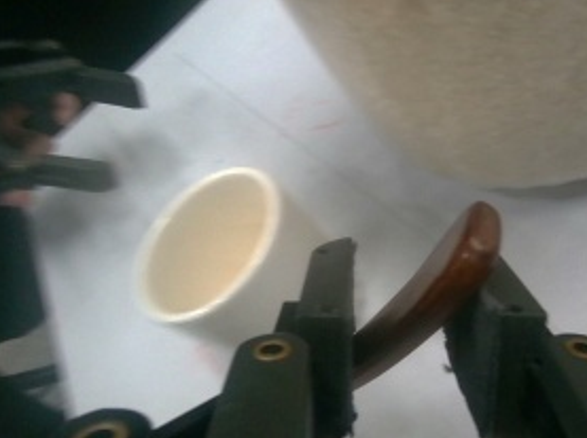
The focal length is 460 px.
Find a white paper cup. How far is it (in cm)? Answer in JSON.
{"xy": [229, 242], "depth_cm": 20.0}
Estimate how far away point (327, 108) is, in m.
0.287
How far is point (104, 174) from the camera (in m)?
0.275
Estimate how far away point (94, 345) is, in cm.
27.8
